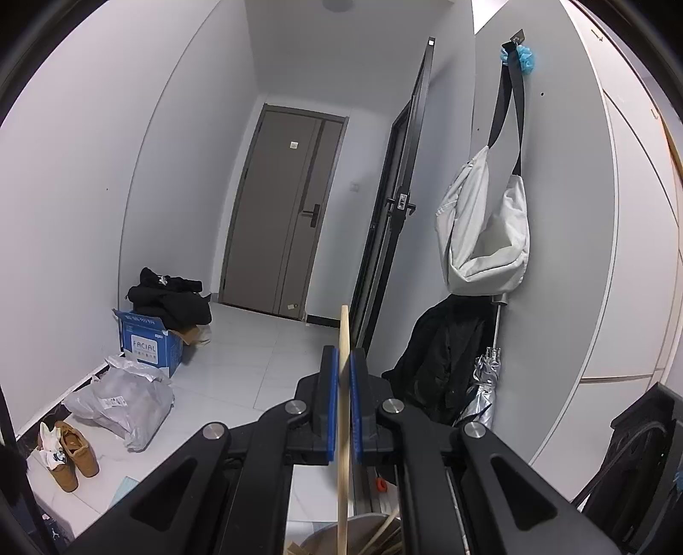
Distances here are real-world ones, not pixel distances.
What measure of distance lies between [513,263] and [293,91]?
2670mm

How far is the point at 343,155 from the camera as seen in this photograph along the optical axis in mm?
2240

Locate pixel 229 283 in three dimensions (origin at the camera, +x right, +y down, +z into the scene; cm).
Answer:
(-106.1, -7.9, 239.2)

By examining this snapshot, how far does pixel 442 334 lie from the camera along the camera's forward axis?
46.4 centimetres

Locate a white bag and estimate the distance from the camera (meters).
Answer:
[486,231], 0.462 meters

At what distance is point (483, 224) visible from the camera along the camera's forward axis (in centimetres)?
46.0

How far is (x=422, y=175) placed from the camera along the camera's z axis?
1.063 meters

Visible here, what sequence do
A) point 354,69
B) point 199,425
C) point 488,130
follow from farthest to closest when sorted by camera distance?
point 354,69 > point 199,425 > point 488,130

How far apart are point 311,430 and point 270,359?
1.619 metres

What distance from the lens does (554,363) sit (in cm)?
30.8

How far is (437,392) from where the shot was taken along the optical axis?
439 mm

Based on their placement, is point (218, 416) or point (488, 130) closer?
point (488, 130)

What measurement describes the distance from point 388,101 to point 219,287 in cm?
251.3

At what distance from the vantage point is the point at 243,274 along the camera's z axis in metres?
2.388

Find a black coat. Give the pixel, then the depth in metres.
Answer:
(443, 359), 0.440 metres

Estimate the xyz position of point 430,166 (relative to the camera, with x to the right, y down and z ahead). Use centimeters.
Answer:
(38.9, -53.7, 99.4)

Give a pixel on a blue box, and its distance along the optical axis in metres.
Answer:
(147, 342), 0.970 metres

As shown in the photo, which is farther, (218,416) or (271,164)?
(271,164)

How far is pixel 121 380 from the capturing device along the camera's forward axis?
713 mm

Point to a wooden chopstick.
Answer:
(344, 427)

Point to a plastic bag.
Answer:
(124,401)

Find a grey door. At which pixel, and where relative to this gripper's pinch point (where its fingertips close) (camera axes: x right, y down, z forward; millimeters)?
(286, 214), offset (-493, -745, 2187)

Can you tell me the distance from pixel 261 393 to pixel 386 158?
1982 millimetres
